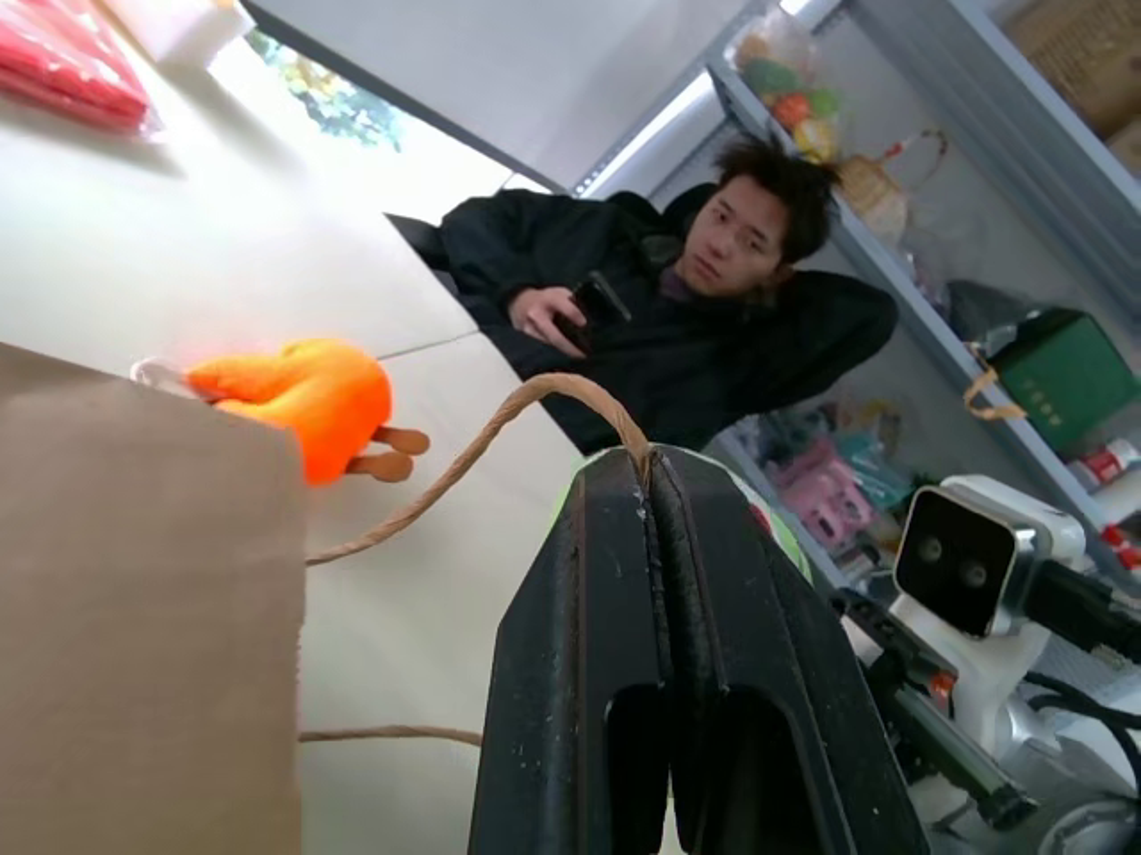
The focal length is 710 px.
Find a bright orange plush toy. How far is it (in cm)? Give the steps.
Position in the image: (323, 390)
Endpoints: (261, 354), (407, 474)
Size in the image = sqrt((407 - 261)^2 + (474 - 354)^2) = 189 px
Physical size: about 9.9 cm
Depth = focal length * physical size / size in the image = 710 * 9.9 / 189 = 37.2 cm
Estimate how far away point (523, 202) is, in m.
1.075
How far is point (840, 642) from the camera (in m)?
0.066
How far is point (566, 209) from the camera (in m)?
1.089
